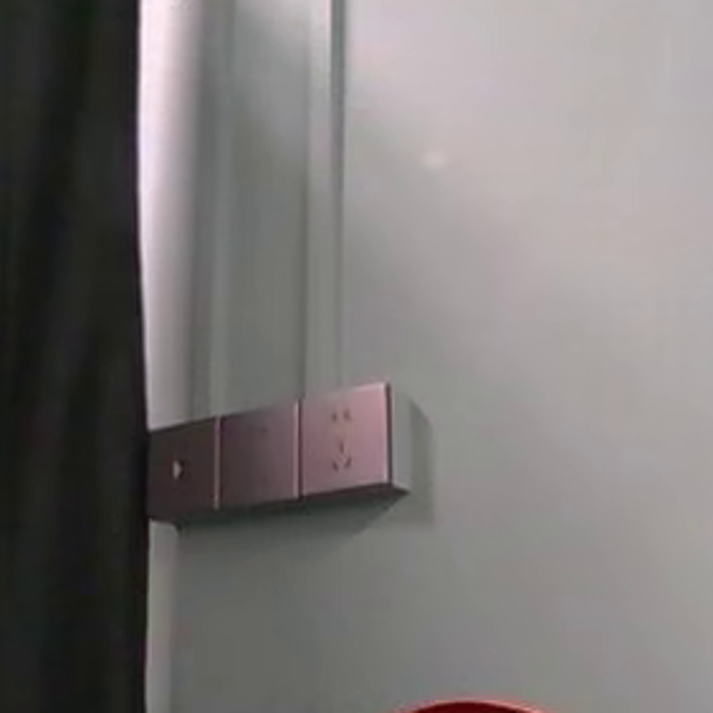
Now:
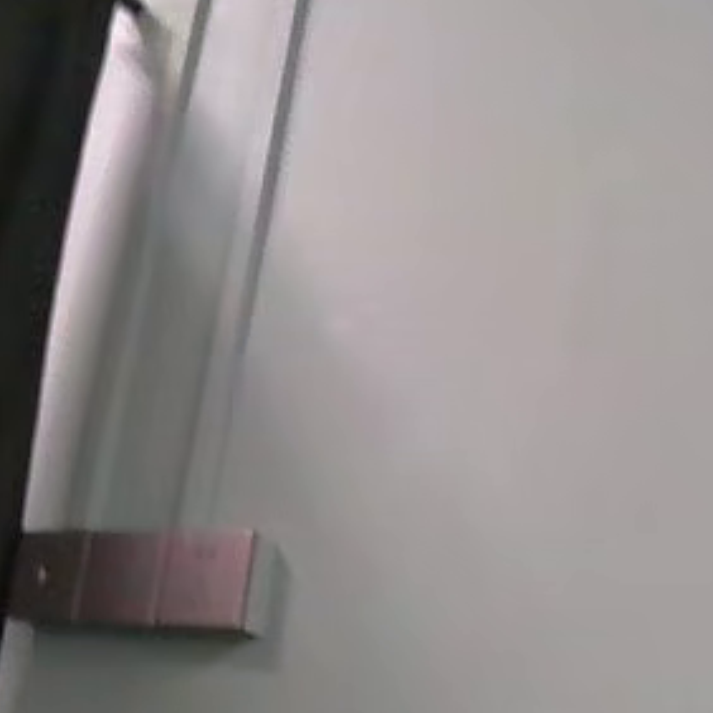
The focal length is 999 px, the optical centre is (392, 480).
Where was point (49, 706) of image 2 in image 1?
[206, 600]
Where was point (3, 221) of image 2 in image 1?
[74, 121]
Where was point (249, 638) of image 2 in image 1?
[400, 494]
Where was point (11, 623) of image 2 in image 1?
[154, 525]
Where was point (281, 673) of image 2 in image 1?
[440, 527]
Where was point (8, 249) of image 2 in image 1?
[84, 149]
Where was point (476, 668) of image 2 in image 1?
[648, 481]
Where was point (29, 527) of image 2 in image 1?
[155, 425]
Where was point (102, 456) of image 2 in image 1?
[214, 344]
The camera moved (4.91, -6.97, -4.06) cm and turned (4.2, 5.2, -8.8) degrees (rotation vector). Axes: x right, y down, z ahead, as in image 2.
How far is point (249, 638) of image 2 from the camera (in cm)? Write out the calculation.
In image 1: (400, 494)
Lens distortion: small
Without the rotation = (400, 494) rotated by (-4.2, -5.2, 8.8) degrees = (301, 561)
Disparity in y = 561 - 638 = -77 px
Pixels from centre = 561 - 480 = 81 px
Depth = (focal length × move down - pixels from centre × move ahead) / disparity = (999 × (-6.97) - 81 × (-4.06)) / (-77) = (-6963.03 - (-328.86)) / (-77) = -6634.17 / (-77) = 86.2 cm
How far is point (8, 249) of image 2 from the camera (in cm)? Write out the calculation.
In image 1: (84, 149)
Lens distortion: small
Without the rotation = (84, 149) rotated by (-4.2, -5.2, 8.8) degrees = (40, 170)
Disparity in y = 170 - 249 = -79 px
Pixels from centre = 170 - 480 = -310 px
Depth = (focal length × move down - pixels from centre × move ahead) / disparity = (999 × (-6.97) - (-310) × (-4.06)) / (-79) = (-6963.03 - 1258.6) / (-79) = -8221.63 / (-79) = 104.1 cm
